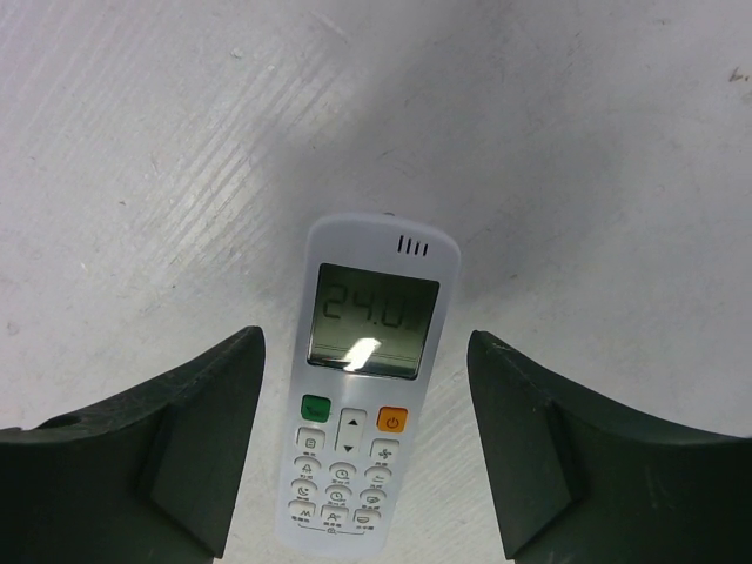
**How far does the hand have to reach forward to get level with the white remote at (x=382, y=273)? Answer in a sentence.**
The white remote lies ahead of the gripper tips, along the gripper axis, by 0.008 m.

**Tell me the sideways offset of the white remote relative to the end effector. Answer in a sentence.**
Centering the tool tip on the white remote calls for a sideways translation of 0.006 m to the right.

